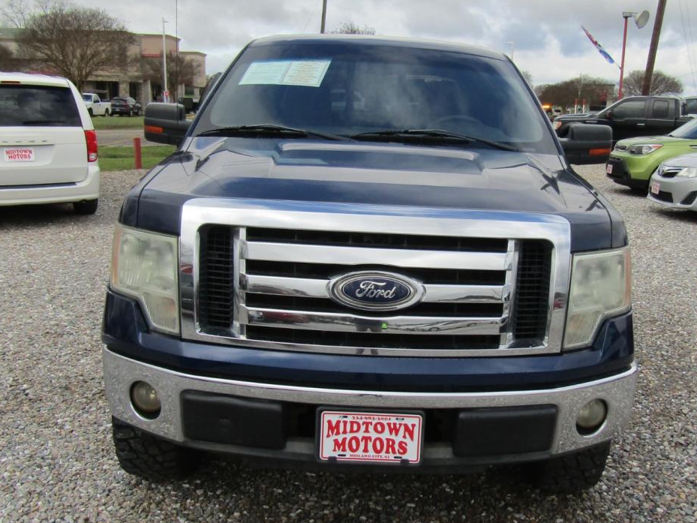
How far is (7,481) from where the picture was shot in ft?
9.56

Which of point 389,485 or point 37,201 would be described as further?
point 37,201

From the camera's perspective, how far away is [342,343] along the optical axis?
7.04ft

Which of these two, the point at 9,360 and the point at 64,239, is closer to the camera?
the point at 9,360

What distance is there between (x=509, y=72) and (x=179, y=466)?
2.59 m

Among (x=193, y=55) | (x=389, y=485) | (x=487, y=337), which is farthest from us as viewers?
(x=193, y=55)

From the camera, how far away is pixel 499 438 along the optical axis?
2095mm

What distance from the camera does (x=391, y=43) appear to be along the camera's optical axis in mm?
3687

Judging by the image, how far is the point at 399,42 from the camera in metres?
3.71

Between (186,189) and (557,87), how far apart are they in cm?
7742

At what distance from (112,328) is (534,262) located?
1379 mm

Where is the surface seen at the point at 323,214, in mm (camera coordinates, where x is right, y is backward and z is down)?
(-71, -2071, -138)

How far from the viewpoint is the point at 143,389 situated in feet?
7.42

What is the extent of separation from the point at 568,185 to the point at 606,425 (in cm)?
91

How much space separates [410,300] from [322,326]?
0.91ft

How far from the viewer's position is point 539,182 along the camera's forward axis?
2516mm

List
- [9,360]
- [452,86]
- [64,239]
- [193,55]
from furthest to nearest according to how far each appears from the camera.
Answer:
1. [193,55]
2. [64,239]
3. [9,360]
4. [452,86]

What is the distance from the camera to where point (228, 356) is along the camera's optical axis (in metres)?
2.14

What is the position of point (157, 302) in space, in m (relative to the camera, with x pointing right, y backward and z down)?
(-0.60, -2.24, 0.13)

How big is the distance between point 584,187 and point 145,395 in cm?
177

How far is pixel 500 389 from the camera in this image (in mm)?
2092

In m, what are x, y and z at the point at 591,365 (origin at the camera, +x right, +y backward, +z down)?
(0.78, -2.17, 0.33)

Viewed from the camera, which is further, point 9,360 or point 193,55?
point 193,55
